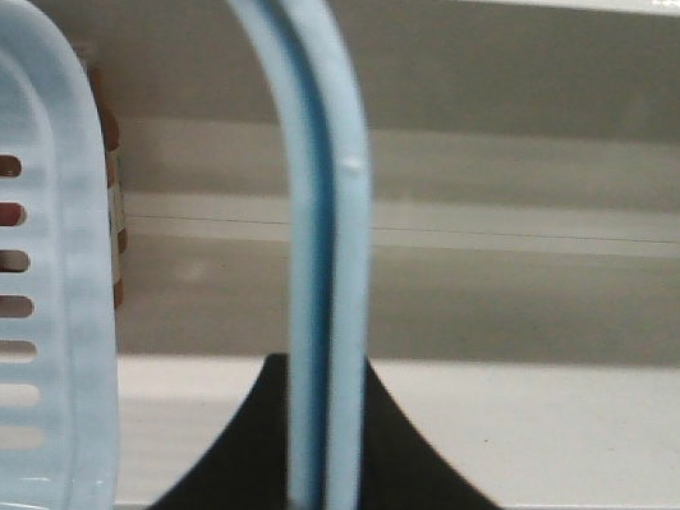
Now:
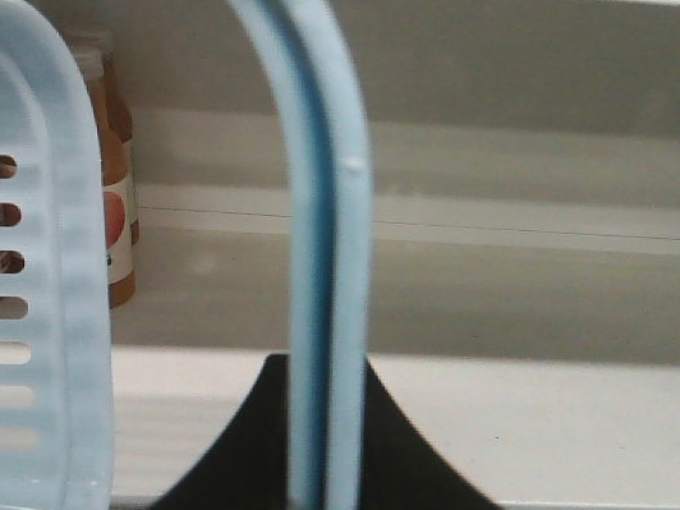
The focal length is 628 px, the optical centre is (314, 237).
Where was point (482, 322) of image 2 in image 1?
[472, 326]
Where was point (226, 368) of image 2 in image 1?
[219, 373]
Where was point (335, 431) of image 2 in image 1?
on the gripper
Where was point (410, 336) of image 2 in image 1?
[401, 341]
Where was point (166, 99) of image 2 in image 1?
[155, 107]
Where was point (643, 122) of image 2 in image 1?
[628, 126]
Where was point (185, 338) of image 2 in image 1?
[176, 346]
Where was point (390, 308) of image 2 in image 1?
[381, 313]
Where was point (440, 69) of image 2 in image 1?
[427, 76]
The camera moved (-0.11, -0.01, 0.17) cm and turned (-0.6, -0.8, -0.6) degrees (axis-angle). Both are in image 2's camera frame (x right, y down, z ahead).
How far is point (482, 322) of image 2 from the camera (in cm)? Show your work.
Match in image 1: (472, 326)
Lens distortion: small
Without the rotation = (472, 326) rotated by (0.6, 0.8, 0.6) degrees = (480, 321)
Disparity in x = 480 − 482 = -2 px, too small to triangulate
Depth ≈ 53.2 cm
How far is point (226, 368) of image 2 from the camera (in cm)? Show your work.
Match in image 1: (219, 373)
Lens distortion: small
Without the rotation = (219, 373) rotated by (0.6, 0.8, 0.6) degrees = (227, 365)
Disparity in y = 365 − 368 = -3 px, too small to triangulate
Depth ≈ 45.7 cm
